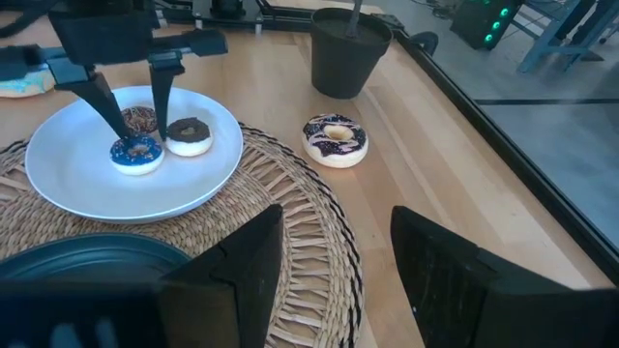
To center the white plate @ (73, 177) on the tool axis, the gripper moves 23.6 centimeters left and 5.1 centimeters down.
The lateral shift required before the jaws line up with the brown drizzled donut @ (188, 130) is 14.3 centimeters left.
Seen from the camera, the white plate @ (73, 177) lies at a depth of 29.7 centimeters.
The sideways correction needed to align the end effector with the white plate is 23.6 centimeters left.
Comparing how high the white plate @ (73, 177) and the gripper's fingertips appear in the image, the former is higher.
